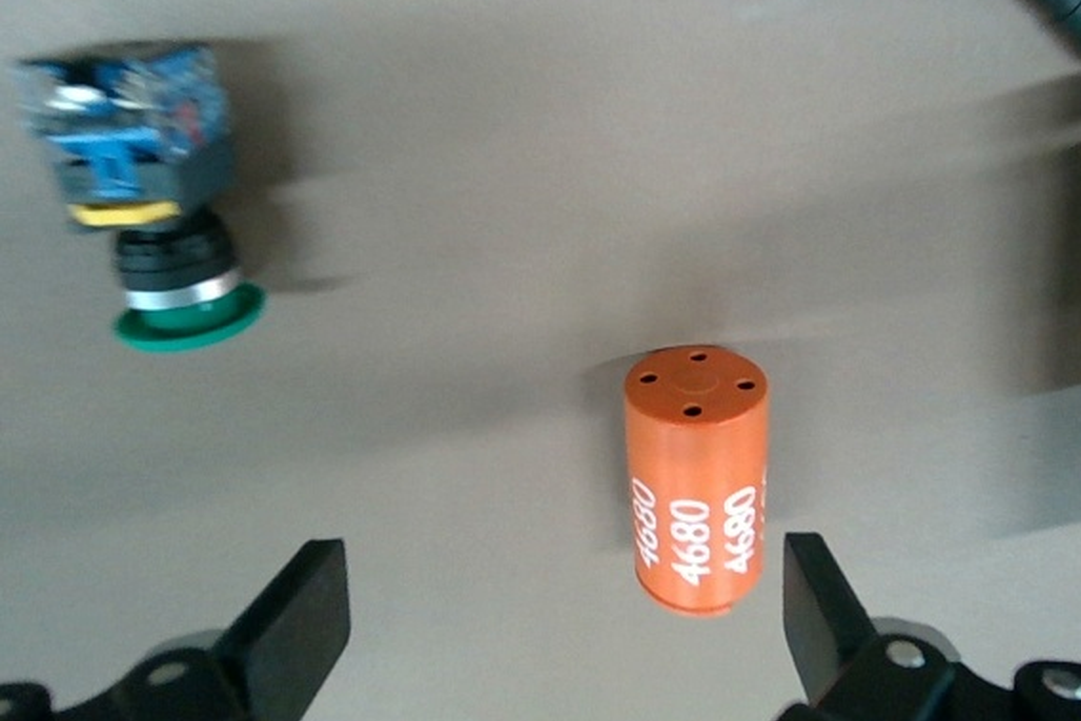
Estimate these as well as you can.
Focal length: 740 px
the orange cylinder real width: 0.043 metres.
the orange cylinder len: 0.090 metres.
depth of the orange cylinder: 0.227 metres.
